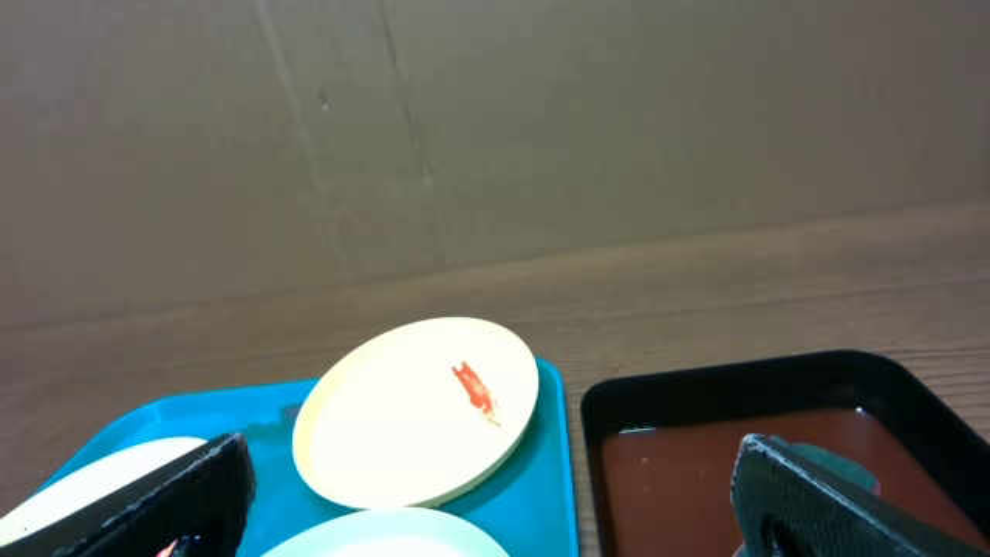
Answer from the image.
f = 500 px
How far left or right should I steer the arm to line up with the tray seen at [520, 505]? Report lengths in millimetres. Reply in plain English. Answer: The left-right offset of the tray seen at [520, 505] with respect to the end effector is 17 mm right.
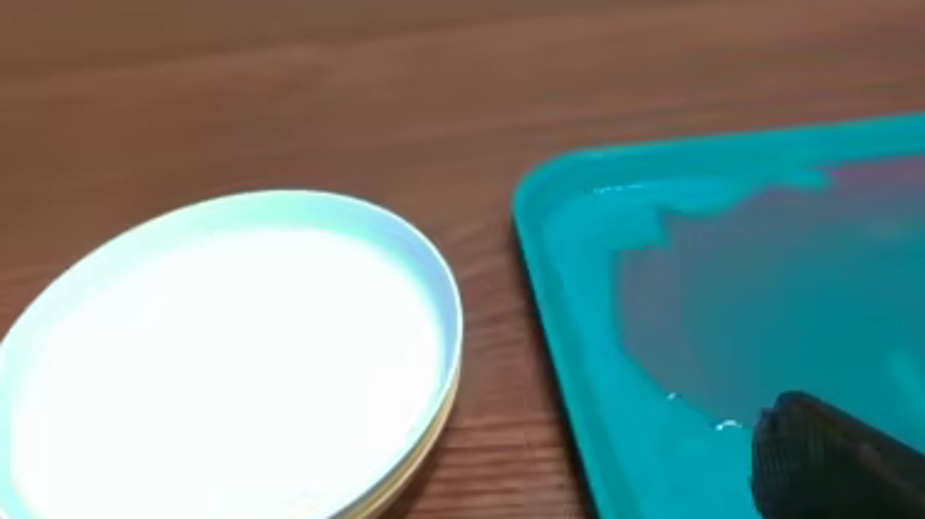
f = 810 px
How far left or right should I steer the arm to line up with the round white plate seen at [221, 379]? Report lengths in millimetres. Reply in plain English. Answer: The left-right offset of the round white plate seen at [221, 379] with respect to the end effector is 58 mm left.
